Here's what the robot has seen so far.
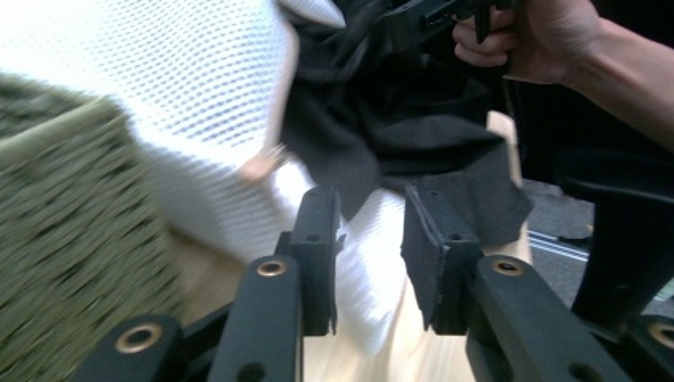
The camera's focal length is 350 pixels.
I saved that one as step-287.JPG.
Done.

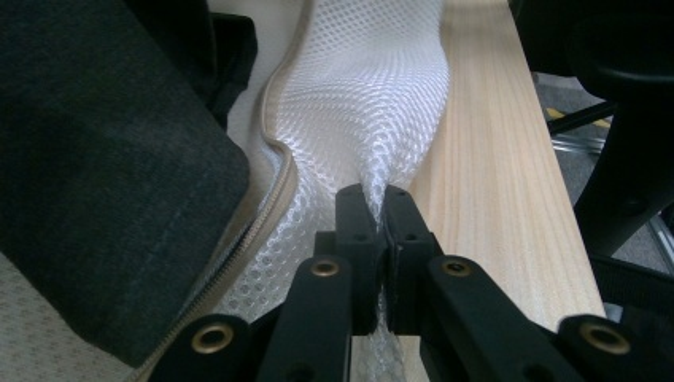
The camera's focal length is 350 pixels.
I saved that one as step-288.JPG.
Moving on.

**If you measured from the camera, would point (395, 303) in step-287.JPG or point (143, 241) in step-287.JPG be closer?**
Going with point (143, 241) in step-287.JPG.

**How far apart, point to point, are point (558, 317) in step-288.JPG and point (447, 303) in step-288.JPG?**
Around 3.4 inches, point to point.

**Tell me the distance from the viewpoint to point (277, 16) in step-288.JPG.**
That's 8.4 inches.

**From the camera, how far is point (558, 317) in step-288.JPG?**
I'd estimate 4.7 inches.

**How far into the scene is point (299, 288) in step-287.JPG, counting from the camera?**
It's 2.5 inches away.

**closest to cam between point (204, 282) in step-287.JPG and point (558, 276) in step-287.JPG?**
Point (204, 282) in step-287.JPG is the nearer one.

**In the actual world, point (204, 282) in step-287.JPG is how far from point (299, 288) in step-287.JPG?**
About 6.2 inches.

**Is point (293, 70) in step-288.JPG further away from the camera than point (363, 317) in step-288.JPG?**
yes

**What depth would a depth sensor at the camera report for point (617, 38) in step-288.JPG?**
Depth: 8.7 inches.

